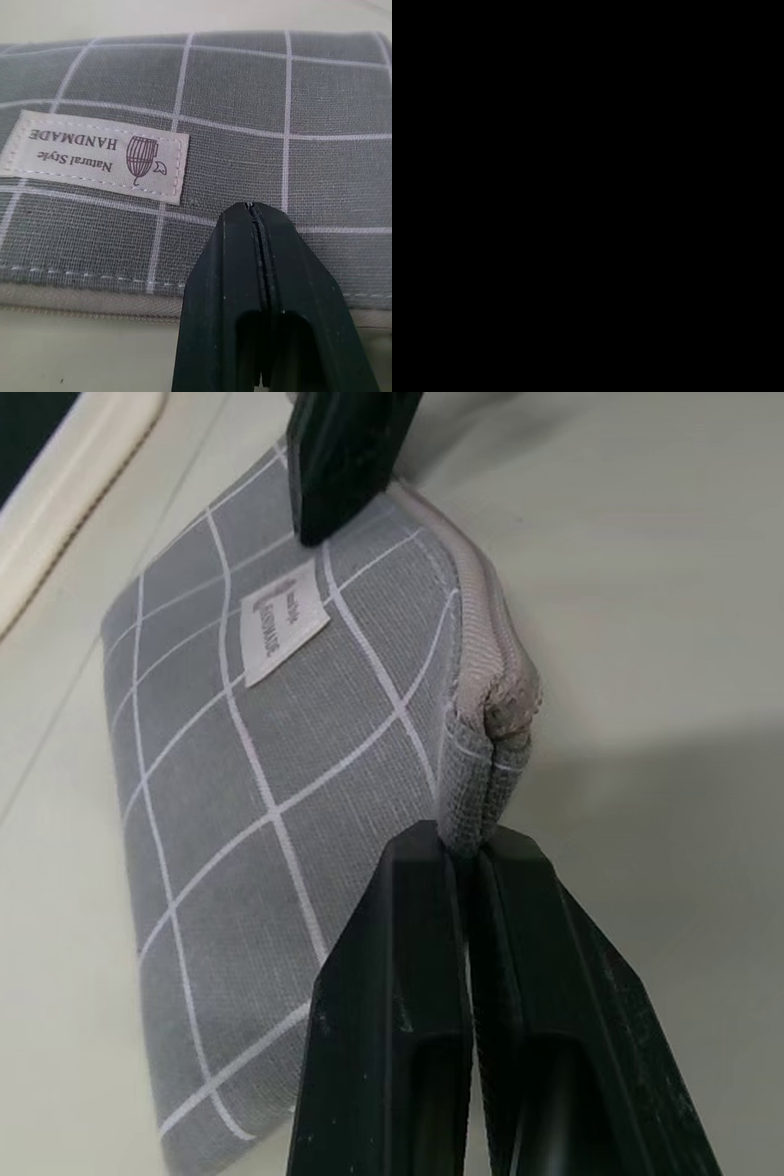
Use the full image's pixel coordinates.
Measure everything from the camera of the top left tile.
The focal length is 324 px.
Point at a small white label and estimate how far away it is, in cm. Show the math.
Location: (92, 154)
Edge pixels: (6, 141), (184, 169)
Size in the image = √((184 − 6)² + (169 − 141)²) = 180 px
True size ≈ 5.9 cm
Distance from the camera = focal length × true size / size in the image = 324 × 5.9 / 180 = 10.6 cm
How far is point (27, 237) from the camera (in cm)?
8.7
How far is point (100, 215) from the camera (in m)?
0.092
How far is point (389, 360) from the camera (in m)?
0.083
